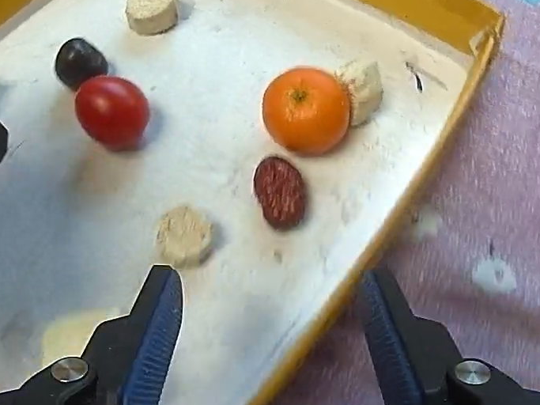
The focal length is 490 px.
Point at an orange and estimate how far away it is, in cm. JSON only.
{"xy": [303, 104], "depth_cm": 18.4}
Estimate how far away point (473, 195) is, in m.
0.19
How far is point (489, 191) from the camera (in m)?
0.19
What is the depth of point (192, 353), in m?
0.16
